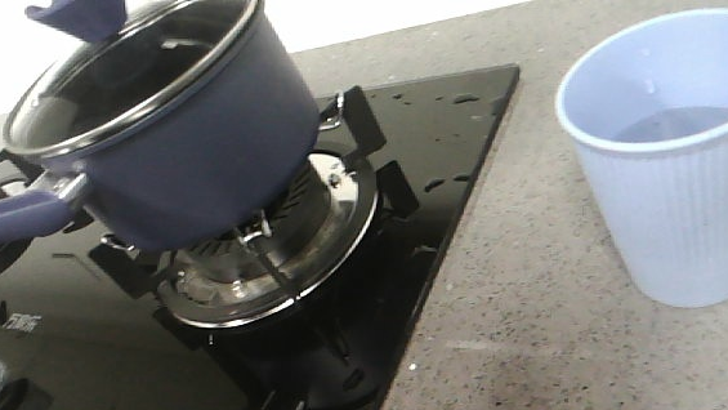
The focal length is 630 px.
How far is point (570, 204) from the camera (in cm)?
36.6
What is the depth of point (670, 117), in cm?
27.9
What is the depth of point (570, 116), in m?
0.253
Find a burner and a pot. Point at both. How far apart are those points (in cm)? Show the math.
Burner: pixel (242, 276), depth ≈ 41.7 cm
Pot: pixel (175, 123), depth ≈ 32.2 cm
Gap in the image plane ≈ 7.6 cm
Depth gap = 41.7 - 32.2 = 9.5 cm
Straight-line distance = sqrt(gap in the image plane^2 + depth gap^2) = sqrt(7.6^2 + 9.5^2) = 12.2 cm
